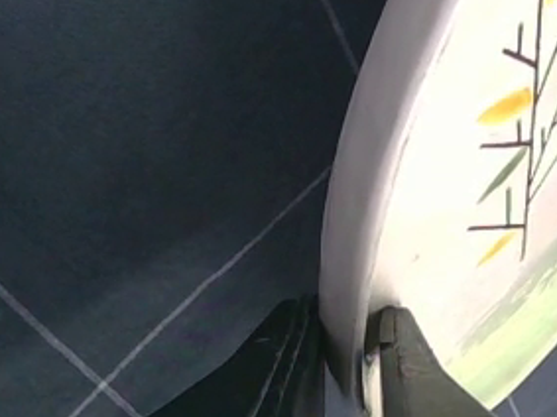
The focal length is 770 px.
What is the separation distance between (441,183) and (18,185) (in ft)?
0.245

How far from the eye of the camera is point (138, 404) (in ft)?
0.551

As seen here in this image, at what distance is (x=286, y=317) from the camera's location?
0.421 ft

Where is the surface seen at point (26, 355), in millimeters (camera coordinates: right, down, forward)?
(-47, 28, 150)

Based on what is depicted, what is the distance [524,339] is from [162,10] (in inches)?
5.02

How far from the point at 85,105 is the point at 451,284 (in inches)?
3.14

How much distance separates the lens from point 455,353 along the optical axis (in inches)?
6.88

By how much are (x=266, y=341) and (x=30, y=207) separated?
5.2 centimetres

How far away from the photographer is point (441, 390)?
94 mm

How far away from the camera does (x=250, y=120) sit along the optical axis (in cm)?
16.0

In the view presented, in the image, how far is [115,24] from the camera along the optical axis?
0.456ft

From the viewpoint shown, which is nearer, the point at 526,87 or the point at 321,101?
the point at 526,87

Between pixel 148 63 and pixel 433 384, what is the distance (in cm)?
8.1

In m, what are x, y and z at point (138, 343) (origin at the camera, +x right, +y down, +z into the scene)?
(-0.028, 0.028, 0.163)

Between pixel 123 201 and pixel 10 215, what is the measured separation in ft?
0.066

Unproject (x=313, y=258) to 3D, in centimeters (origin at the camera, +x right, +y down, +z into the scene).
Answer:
(0.9, 1.2, 18.2)

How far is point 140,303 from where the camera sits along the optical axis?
16.0 cm

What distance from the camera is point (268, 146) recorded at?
16.5 centimetres

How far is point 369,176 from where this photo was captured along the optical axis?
0.365 feet
